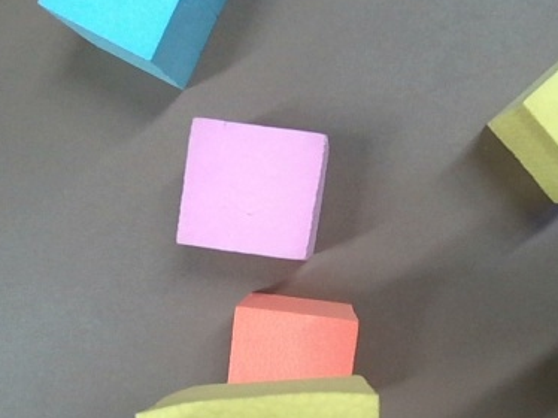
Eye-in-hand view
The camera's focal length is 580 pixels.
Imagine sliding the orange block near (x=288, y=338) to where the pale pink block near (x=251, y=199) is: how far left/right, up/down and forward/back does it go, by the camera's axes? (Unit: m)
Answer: left: 0.017, up: 0.065 and back: 0.006
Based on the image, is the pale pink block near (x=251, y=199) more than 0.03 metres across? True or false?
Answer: true
